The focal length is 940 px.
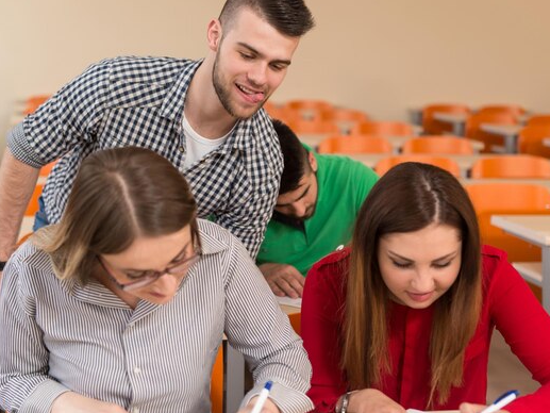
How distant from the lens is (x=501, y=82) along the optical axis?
1005 centimetres

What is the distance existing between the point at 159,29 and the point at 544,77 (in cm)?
415

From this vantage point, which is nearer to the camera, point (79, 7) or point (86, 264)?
point (86, 264)

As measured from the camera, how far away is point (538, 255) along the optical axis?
3.87 meters

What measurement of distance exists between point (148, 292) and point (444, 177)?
659 mm

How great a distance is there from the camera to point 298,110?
9237 millimetres

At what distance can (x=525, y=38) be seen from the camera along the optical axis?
10.0 m

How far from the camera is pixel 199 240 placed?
1650 millimetres

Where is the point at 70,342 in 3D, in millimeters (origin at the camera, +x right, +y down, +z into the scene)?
(-370, 245, 1714)

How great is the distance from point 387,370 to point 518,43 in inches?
340

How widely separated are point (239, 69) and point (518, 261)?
6.93 ft

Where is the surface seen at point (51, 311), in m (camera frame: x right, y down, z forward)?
(-0.40, 0.19, 1.69)

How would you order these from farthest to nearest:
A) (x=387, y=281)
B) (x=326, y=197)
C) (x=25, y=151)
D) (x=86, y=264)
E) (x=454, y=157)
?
(x=454, y=157) → (x=326, y=197) → (x=25, y=151) → (x=387, y=281) → (x=86, y=264)

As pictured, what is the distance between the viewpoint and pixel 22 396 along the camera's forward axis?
167 cm

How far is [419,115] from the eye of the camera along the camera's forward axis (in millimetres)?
9928

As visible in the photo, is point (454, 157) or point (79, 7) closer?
point (454, 157)

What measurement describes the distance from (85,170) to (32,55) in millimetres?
8030

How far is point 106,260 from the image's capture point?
5.08ft

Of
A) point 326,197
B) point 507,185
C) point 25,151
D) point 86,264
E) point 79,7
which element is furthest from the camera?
point 79,7

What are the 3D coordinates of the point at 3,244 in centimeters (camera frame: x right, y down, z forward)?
(-67, 9, 234)

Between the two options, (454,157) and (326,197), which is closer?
(326,197)

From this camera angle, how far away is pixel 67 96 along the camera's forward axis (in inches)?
91.2

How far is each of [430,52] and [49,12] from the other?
387 cm
